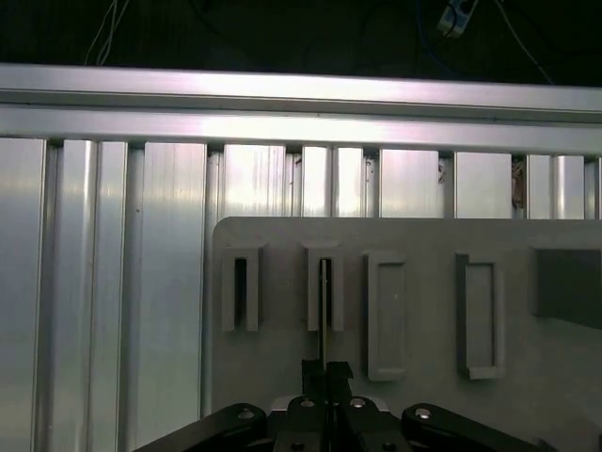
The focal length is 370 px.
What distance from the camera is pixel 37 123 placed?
0.606 feet

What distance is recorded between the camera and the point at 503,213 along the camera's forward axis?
0.634ft

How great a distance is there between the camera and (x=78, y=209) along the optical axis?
185mm

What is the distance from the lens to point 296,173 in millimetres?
193

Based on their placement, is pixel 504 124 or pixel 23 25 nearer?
pixel 504 124

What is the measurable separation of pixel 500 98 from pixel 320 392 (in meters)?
0.174

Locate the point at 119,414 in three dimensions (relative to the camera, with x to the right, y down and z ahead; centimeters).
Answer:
(-8.8, 9.0, 18.2)

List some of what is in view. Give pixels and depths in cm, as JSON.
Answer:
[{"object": "slotted cradle", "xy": [312, 293], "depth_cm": 16.1}]

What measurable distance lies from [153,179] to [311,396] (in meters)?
0.130

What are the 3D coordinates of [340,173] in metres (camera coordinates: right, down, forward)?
(0.021, -0.030, 0.192)

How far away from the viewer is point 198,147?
0.189 m

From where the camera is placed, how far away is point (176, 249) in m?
0.186

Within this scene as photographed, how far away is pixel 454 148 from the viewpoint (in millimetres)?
195

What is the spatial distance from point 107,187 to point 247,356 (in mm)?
109

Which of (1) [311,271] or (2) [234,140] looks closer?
(1) [311,271]

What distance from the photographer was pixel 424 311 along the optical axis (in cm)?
18.2

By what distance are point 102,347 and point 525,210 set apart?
0.227 meters

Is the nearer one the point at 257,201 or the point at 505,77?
the point at 257,201
